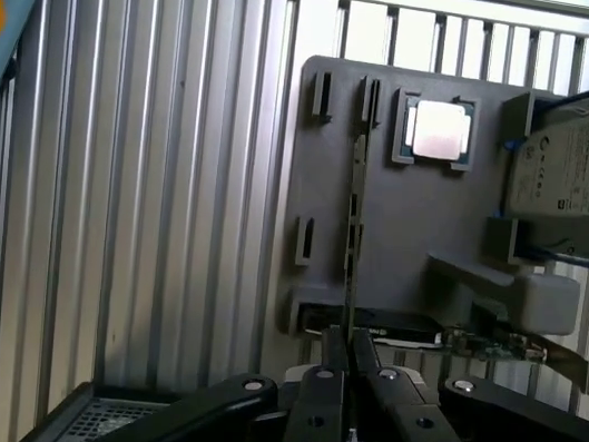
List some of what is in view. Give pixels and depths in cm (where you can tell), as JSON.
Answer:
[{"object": "ribbed bench", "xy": [179, 174], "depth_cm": 34.5}, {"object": "ram", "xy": [353, 228]}, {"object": "processor", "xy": [440, 128], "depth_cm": 32.8}, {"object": "hard drive", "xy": [586, 169], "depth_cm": 25.7}, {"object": "grey holder", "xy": [401, 219], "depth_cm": 34.4}]

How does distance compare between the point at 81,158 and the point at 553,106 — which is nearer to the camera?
the point at 553,106

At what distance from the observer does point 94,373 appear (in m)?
0.345

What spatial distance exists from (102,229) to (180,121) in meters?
0.103

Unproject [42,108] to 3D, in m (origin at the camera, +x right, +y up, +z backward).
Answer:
(-0.191, 0.085, -0.338)

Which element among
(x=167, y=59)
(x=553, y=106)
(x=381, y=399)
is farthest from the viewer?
(x=167, y=59)

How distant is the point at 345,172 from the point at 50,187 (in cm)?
22.7

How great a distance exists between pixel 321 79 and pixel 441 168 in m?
0.118

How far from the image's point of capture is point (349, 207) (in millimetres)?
340

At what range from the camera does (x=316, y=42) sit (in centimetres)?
34.4

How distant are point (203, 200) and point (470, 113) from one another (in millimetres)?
218

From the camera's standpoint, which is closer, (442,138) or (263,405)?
(263,405)

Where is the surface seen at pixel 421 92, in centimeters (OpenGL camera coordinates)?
(10.0, 10.1, -34.0)

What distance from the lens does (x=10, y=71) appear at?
32.6 cm

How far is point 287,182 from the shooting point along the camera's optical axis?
347 mm

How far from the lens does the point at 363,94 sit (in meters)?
0.318

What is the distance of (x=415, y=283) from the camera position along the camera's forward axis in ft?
1.137

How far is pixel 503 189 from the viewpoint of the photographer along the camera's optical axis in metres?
0.347
